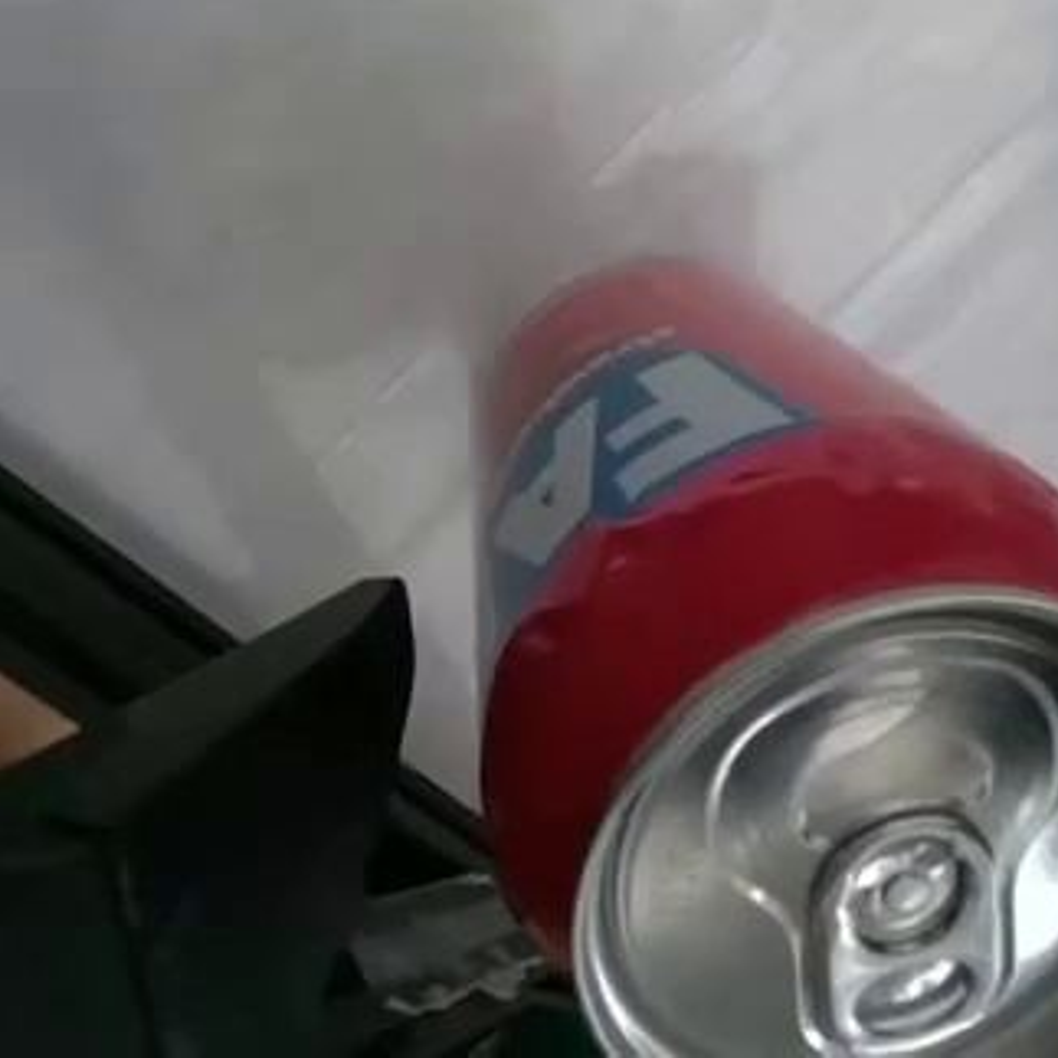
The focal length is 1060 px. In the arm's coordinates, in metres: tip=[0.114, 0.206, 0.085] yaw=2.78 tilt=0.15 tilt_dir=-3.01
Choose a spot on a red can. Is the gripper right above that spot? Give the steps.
Red can: at (637, 587)
Going straight down, the gripper lands at: (774, 644)
Offset right in the picture: about -0.015 m
Offset up in the picture: about 0.010 m
Picture right, in the arm's axes = (cos(yaw), sin(yaw)) = (cos(2.78), sin(2.78)) = (-0.935, 0.354)
Picture up, in the arm's axes = (-sin(yaw), cos(yaw)) = (-0.354, -0.935)
Move = offset right * picture right + offset up * picture up = -0.015 * (-0.935, 0.354) + 0.010 * (-0.354, -0.935) = (0.010, -0.015) m
New position = tip + move = (0.114, 0.206) + (0.010, -0.015) = (0.124, 0.191) m
Length of the move = sqrt(0.010^2 + (-0.015)^2) = 0.018 m
Lined up (within 0.02 m)? 0.018 < 0.02, so yes
